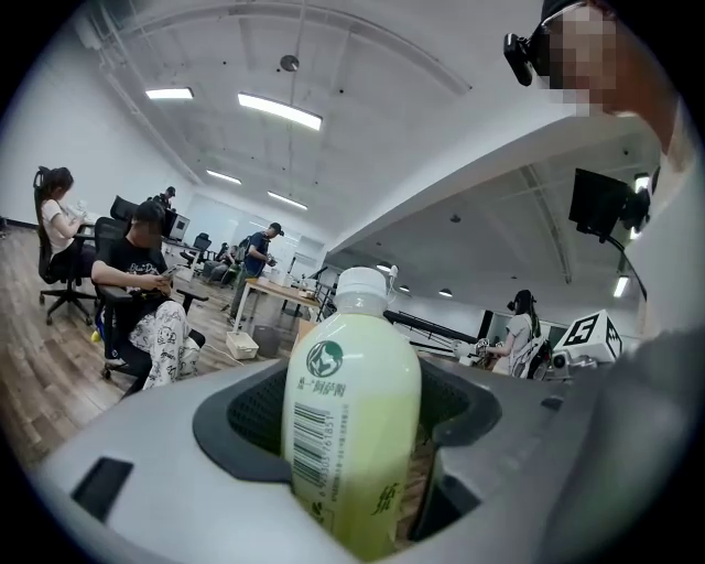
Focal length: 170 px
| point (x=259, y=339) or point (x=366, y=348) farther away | Point (x=259, y=339). |
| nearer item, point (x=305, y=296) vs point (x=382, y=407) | Point (x=382, y=407). |
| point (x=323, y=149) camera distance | 304.9 centimeters. |
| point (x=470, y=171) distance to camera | 91.6 centimeters. |
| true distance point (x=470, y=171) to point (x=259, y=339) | 256.2 centimeters. |
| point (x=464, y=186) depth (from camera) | 107.8 centimeters. |
